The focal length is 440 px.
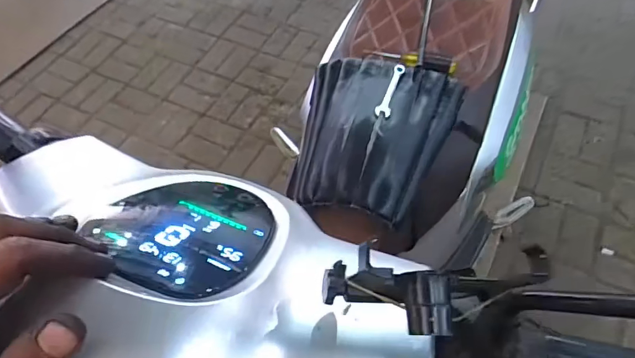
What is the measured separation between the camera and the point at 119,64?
202.0 centimetres

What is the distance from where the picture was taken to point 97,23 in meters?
2.237

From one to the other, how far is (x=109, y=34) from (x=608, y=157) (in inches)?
87.05

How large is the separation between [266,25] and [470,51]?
1.441 m

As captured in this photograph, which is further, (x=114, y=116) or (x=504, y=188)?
(x=114, y=116)

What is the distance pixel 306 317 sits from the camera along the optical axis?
252 mm

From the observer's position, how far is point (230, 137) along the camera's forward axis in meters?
1.675

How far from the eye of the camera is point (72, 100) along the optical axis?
1.890 m

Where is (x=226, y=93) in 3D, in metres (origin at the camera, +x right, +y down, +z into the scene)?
(-0.373, -0.348, 1.811)

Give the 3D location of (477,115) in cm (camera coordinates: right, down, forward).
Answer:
(28.0, -11.1, 77.6)

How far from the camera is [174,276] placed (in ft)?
0.872

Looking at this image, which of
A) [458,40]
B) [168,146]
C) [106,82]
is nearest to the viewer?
[458,40]

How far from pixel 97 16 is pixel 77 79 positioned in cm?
50.5

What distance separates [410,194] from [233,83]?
4.380 ft

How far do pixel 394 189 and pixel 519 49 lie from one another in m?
0.436

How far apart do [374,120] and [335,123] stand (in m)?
0.072

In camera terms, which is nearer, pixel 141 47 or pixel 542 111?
pixel 542 111

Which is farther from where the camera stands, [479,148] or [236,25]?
[236,25]

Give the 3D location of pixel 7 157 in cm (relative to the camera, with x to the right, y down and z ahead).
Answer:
(-25.4, -1.8, 36.2)

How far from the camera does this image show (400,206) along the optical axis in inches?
26.79

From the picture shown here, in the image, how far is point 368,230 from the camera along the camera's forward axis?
675 millimetres

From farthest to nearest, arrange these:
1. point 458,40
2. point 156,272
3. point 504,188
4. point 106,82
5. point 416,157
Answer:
point 106,82 > point 504,188 > point 458,40 > point 416,157 > point 156,272

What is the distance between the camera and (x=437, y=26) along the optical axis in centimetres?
79.4
